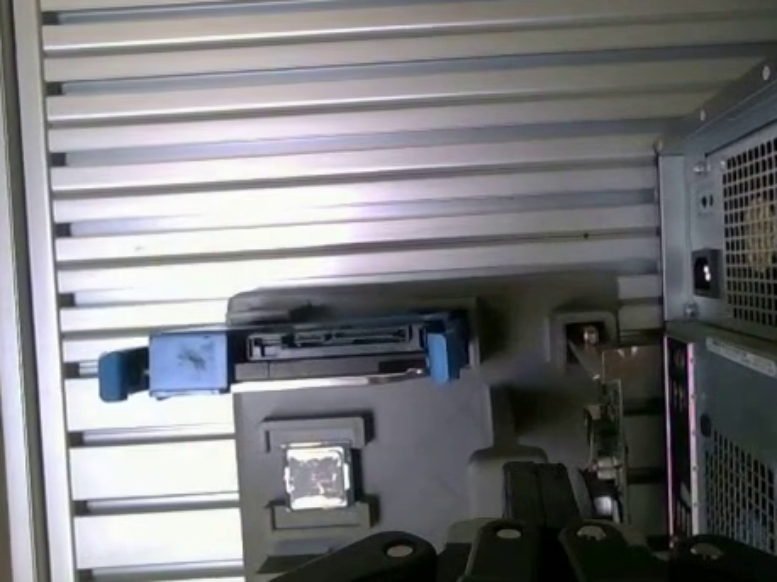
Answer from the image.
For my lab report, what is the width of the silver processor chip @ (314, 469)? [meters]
Maybe 0.036 m.
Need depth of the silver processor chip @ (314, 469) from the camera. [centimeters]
About 36.1 cm.
